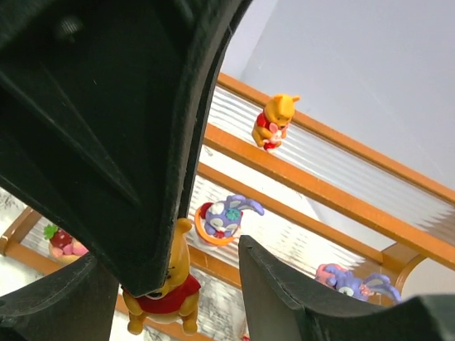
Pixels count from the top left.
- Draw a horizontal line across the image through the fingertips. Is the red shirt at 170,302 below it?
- Yes.
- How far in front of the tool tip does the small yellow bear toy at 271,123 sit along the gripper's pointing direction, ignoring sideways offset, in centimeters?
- 14.6 cm.
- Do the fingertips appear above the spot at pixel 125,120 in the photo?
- No.
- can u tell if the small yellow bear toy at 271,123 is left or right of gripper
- Right.
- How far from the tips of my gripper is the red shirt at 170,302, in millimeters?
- 32 mm.
